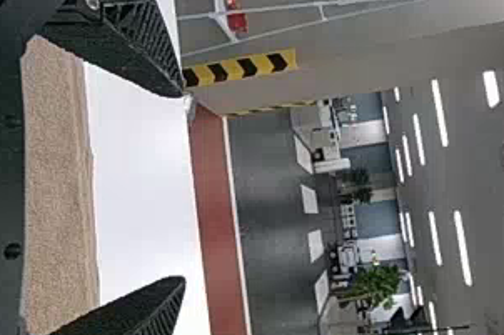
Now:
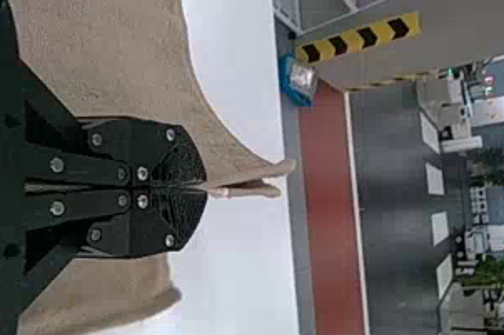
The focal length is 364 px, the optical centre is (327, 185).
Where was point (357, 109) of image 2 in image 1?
[236, 133]
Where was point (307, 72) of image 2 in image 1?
[186, 97]
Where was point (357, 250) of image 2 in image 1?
[240, 276]
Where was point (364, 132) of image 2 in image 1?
[243, 156]
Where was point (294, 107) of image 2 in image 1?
hidden
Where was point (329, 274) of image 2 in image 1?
hidden
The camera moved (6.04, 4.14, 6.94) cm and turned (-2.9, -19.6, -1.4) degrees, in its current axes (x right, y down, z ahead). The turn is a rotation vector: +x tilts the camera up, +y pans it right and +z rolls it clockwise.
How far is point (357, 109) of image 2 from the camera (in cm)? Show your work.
Same point in image 1: (236, 133)
Lens distortion: small
Corrected for the turn = (236, 133) rotated by (2.9, 19.6, 1.4) degrees = (364, 115)
Parallax in x = 364 - 357 = 7 px, too small to triangulate
Depth by eye ≈ 335.5 cm
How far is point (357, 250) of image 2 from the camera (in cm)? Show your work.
Same point in image 1: (240, 276)
Lens distortion: small
Corrected for the turn = (240, 276) rotated by (2.9, 19.6, 1.4) degrees = (365, 254)
Parallax in x = 365 - 357 = 8 px, too small to triangulate
Depth by eye ≈ 302.5 cm
